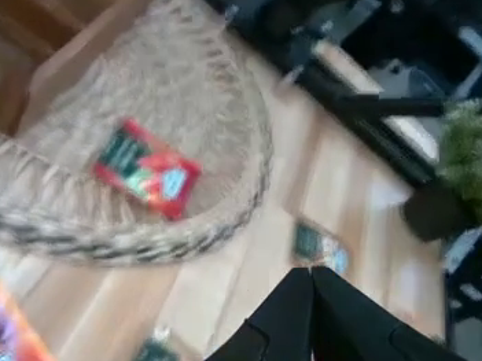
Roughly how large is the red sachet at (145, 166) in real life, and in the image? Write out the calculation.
True size: about 7.2 cm
Edge pixels: (109, 145), (189, 192)
Size in pixels = sqrt((189 - 109)^2 + (192 - 145)^2) = 93 px
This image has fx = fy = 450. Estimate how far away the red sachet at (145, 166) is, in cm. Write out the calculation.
Distance from the camera = focal length * true size / size in pixels = 450 * 7.2 / 93 = 34.8 cm
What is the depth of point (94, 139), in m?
0.343
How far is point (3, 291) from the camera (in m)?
0.257
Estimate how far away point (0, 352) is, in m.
0.242
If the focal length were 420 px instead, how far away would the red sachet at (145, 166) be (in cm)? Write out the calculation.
Distance from the camera = focal length * true size / size in pixels = 420 * 7.2 / 93 = 32.5 cm
